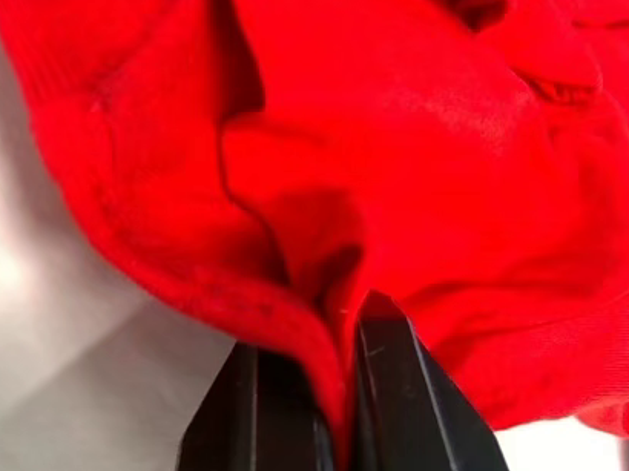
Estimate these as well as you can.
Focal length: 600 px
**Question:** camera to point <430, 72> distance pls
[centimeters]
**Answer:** 11.4 cm

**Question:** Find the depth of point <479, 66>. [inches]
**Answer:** 5.0 in

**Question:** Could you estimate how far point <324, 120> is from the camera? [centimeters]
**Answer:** 9.6 cm

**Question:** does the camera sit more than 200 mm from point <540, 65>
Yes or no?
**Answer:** No

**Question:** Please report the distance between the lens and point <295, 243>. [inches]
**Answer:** 3.5 in

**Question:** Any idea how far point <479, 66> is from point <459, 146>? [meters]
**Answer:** 0.021 m

